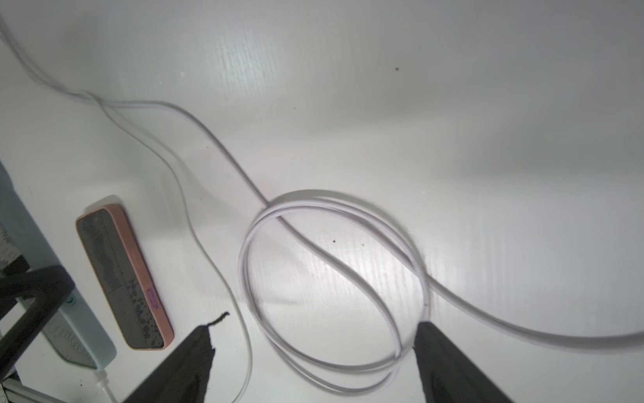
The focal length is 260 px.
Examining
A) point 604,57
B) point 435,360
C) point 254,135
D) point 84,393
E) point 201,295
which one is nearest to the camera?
point 435,360

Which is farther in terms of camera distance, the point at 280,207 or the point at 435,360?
the point at 280,207

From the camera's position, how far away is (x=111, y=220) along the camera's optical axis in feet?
0.827

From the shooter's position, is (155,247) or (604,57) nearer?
(604,57)

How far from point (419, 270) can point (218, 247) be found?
0.527 ft

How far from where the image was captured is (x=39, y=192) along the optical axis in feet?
1.008

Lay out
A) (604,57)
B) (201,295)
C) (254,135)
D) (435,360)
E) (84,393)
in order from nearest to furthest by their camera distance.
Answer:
(435,360) < (604,57) < (254,135) < (201,295) < (84,393)

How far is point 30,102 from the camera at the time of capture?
272 mm

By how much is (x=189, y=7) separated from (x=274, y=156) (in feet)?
0.379

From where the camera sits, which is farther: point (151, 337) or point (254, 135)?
point (151, 337)

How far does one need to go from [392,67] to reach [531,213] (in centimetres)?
10.2

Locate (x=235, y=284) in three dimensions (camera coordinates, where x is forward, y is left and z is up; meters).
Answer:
(0.229, 0.076, -0.067)

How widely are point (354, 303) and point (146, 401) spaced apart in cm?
14.5

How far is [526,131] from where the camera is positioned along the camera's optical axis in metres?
0.132

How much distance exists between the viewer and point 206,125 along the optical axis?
7.78 inches

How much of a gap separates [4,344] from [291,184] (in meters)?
0.159

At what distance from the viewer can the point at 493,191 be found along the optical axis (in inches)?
5.66

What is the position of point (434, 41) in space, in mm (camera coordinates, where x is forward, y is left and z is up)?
(135, -58, 77)

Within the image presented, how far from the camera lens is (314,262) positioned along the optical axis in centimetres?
19.5

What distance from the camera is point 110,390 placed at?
36.1 cm

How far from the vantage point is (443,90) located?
140mm

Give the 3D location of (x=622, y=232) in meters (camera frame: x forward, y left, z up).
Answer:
(0.130, -0.142, -0.013)

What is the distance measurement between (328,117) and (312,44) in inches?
1.62
